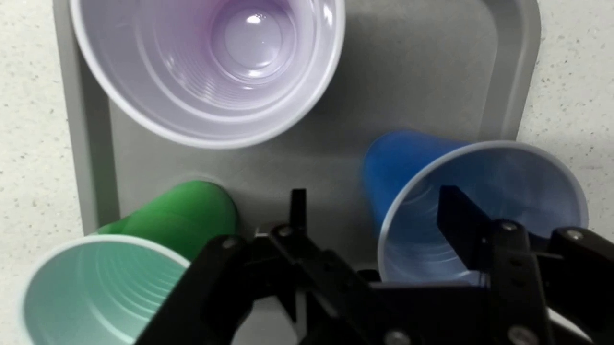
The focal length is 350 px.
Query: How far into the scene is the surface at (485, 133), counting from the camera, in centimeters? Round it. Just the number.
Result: 26
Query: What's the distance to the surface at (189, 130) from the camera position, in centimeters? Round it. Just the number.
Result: 14
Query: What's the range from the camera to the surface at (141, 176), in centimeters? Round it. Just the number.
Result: 26
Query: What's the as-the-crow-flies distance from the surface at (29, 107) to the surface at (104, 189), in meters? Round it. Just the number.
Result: 0.08
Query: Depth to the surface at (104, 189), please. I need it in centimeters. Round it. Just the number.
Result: 25
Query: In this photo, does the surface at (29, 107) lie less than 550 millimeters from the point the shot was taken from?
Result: yep
